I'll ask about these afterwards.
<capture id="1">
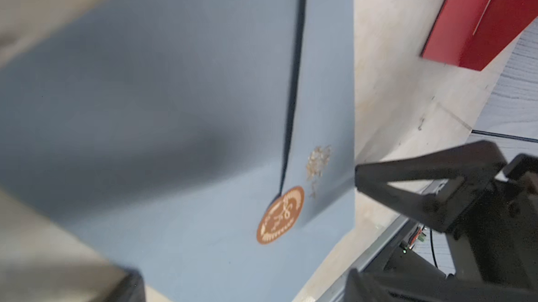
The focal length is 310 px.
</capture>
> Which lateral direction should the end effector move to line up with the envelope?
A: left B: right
A
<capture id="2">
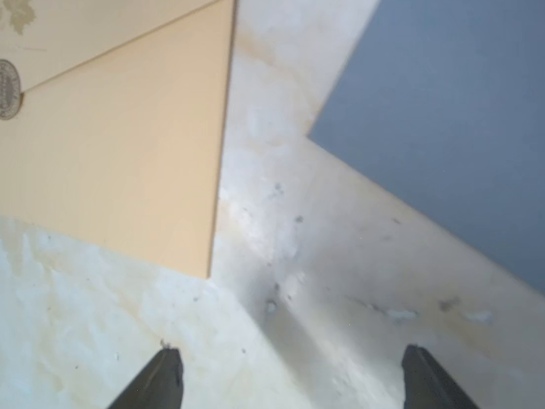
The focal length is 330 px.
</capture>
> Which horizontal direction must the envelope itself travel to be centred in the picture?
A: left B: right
B
